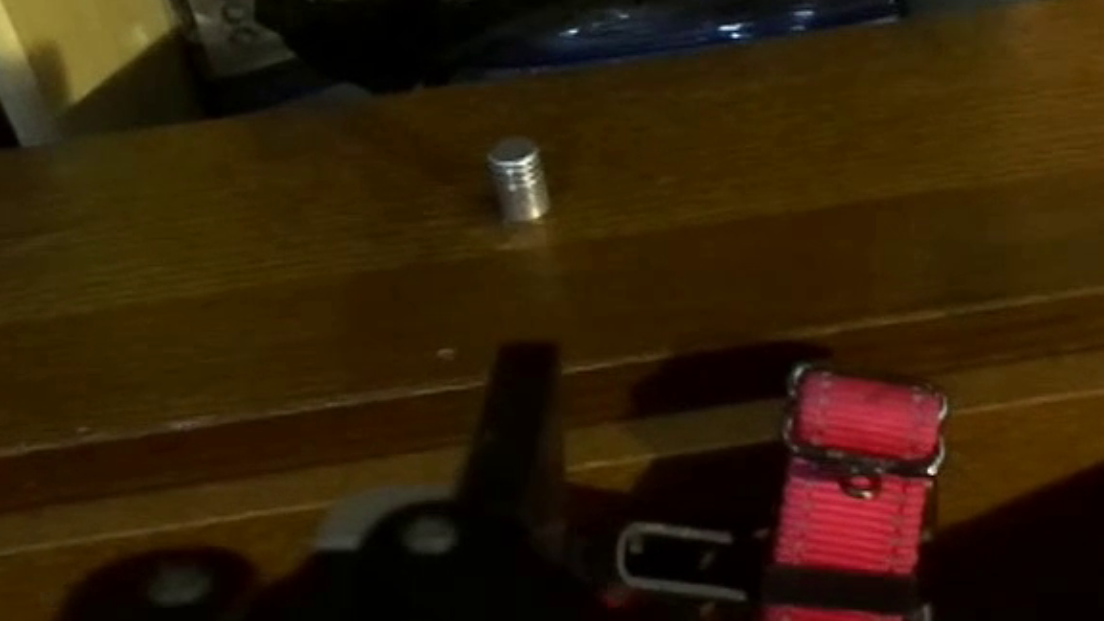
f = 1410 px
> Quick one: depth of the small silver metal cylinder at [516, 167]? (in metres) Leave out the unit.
0.319
